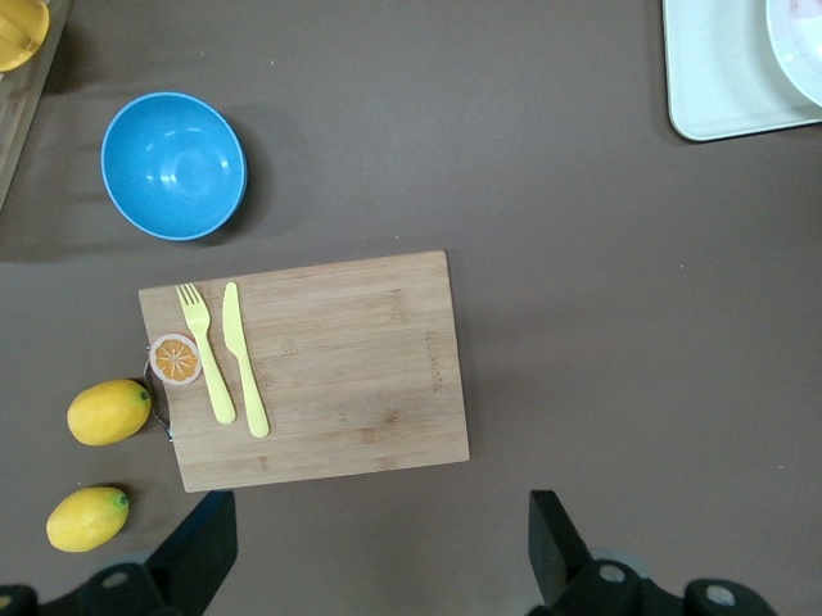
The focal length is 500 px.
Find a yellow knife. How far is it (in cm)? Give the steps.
Location: (233, 321)
Edge pixels: (225, 289), (259, 436)
Apparent size = √((259 - 225)² + (436 - 289)²) = 151 px
True size ≈ 16.7 cm
Depth = focal length × true size / apparent size = 500 × 16.7 / 151 = 55.3 cm
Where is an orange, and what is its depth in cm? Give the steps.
Location: (175, 362)
Edge pixels: (149, 359), (199, 359)
Apparent size = 199 - 149 = 50 px
True size ≈ 5.5 cm
Depth = focal length × true size / apparent size = 500 × 5.5 / 50 = 55.0 cm
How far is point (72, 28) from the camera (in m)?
0.494
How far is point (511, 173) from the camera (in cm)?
51.6
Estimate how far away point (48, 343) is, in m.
0.552
